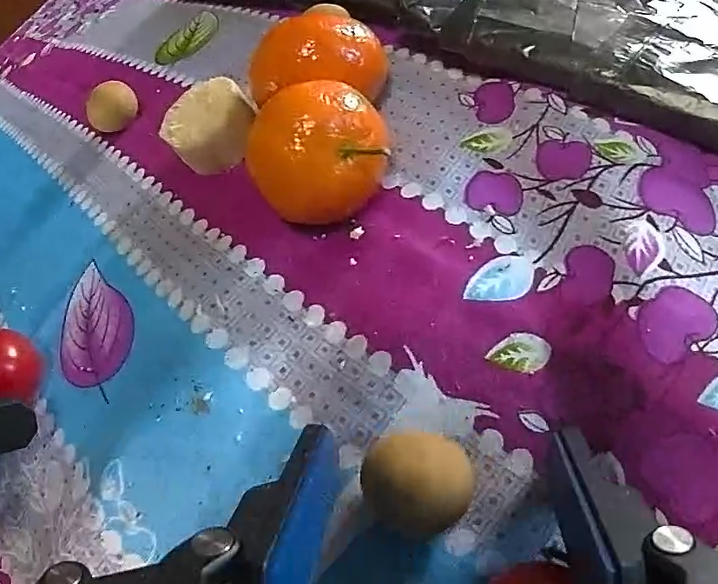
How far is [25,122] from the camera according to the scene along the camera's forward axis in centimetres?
28.3

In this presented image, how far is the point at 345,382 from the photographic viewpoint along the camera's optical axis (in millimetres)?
143

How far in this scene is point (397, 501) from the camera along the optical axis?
10.4 centimetres

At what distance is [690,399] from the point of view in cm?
11.1

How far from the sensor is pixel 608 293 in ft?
0.436

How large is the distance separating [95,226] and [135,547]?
13.2 cm

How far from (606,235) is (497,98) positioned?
6.8cm

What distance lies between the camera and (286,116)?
0.149 meters

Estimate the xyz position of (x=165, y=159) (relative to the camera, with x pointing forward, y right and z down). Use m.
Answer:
(0.213, -0.084, -0.056)

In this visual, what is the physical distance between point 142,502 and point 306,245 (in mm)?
93

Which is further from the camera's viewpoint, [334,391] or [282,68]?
[282,68]

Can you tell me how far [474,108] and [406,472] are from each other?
0.424ft

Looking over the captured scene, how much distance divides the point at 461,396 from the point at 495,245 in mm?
46

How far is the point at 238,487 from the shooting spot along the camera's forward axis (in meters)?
0.136

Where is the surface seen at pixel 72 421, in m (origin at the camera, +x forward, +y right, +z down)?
(0.164, -0.101, 0.043)

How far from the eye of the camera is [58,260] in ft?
0.670

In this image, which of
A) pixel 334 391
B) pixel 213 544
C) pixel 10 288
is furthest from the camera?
pixel 10 288

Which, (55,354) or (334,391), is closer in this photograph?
(334,391)

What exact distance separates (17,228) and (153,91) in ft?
0.315

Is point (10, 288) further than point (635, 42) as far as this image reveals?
Yes

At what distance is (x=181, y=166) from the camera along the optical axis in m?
0.207

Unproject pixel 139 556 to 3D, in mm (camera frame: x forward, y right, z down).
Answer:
(130, -65, 73)

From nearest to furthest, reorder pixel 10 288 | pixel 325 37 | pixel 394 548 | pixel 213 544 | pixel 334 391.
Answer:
pixel 213 544 → pixel 394 548 → pixel 334 391 → pixel 325 37 → pixel 10 288
